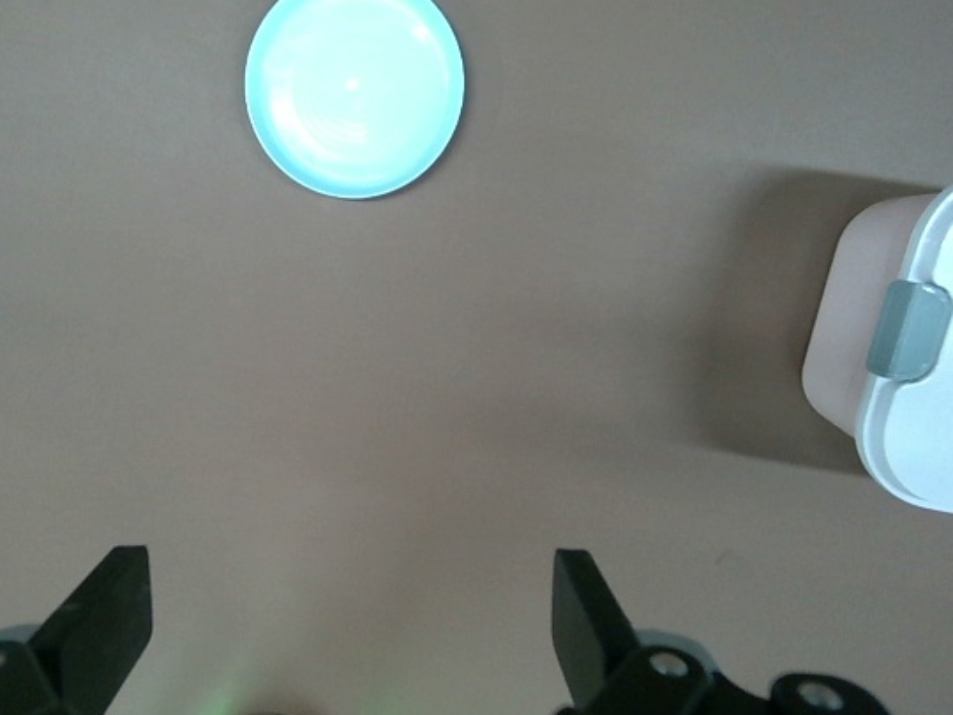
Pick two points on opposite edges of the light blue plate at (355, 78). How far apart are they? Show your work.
Actual size ≈ 18.4 cm
Edge pixels: (246, 83), (463, 83)
Apparent size = 463 - 246 = 217 px
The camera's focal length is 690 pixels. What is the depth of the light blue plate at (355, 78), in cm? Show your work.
Depth = focal length * actual size / apparent size = 690 * 18.4 / 217 = 58.5 cm
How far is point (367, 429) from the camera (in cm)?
64.3
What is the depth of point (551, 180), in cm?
59.2
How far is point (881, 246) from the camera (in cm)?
50.2
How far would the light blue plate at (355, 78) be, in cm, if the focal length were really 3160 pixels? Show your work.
Depth = focal length * actual size / apparent size = 3160 * 18.4 / 217 = 267.9 cm
